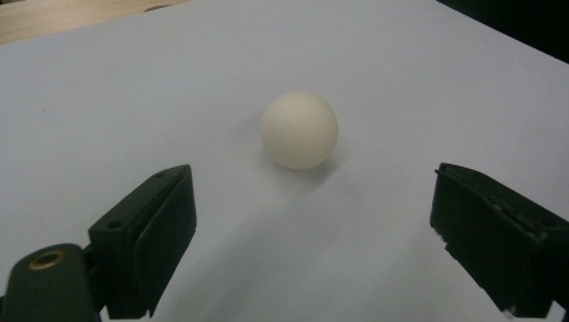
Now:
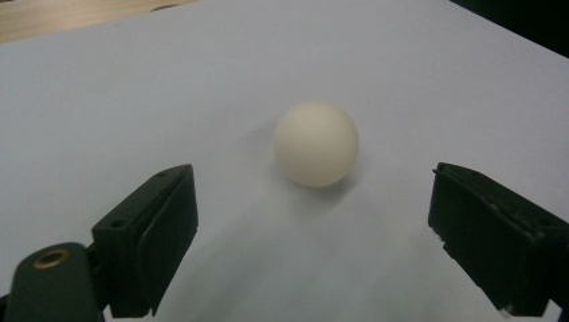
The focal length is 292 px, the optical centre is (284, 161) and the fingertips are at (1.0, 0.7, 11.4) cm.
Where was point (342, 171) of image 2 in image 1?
[324, 154]
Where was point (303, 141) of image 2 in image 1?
[287, 128]
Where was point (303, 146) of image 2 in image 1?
[288, 133]
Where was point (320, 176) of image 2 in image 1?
[303, 160]
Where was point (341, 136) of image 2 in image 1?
[322, 122]
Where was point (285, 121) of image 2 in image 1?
[271, 110]
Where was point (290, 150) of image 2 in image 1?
[276, 138]
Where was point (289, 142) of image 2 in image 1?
[275, 130]
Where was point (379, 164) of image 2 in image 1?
[359, 149]
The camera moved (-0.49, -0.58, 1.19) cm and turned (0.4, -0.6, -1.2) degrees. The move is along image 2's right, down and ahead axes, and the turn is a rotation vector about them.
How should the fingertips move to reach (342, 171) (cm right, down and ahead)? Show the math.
Match in image 1: (324, 154)
Lens distortion: small
Corrected for the turn = (324, 154) rotated by (-0.4, 0.6, 1.2) degrees = (327, 157)
Shift in x = 327 − 342 = -15 px
Pixels from centre = 327 − 284 = 43 px
Depth = (focal length × move right − pixels from centre × move ahead) ÷ shift = (292 × (-0.49) − 43 × 1.19) ÷ (-15) = (-143.08 − 51.17) ÷ (-15) = -194.25 ÷ (-15) = 12.9 cm
Right of the camera = (x − centre x) × depth ÷ focal length = (342 − 284) × 12.9 ÷ 292 = 2.6 cm
Down from the camera = (y − centre y) × depth ÷ focal length = (171 − 161) × 12.9 ÷ 292 = 0.4 cm
From the fingertips = (right, down, depth) − fingertips = (2.6, 0.4, 12.9) − (1.0, 0.7, 11.4) = (1.6, -0.3, 1.5) cm
Would closing now pinch that exact spot? no
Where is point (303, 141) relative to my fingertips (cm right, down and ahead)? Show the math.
Match in image 1: (287, 128)
Lens distortion: small
Corrected for the turn = (287, 128) rotated by (-0.4, 0.6, 1.2) degrees = (291, 130)
Shift in x = 291 − 303 = -12 px
Pixels from centre = 291 − 284 = 7 px
Depth = (focal length × move right − pixels from centre × move ahead) ÷ shift = (292 × (-0.49) − 7 × 1.19) ÷ (-12) = (-143.08 − 8.33) ÷ (-12) = -151.41 ÷ (-12) = 12.6 cm
Right of the camera = (x − centre x) × depth ÷ focal length = (303 − 284) × 12.6 ÷ 292 = 0.8 cm
Down from the camera = (y − centre y) × depth ÷ focal length = (141 − 161) × 12.6 ÷ 292 = -0.9 cm
From the fingertips = (right, down, depth) − fingertips = (0.8, -0.9, 12.6) − (1.0, 0.7, 11.4) = (-0.2, -1.6, 1.2) cm
Would closing now pinch that exact spot? no
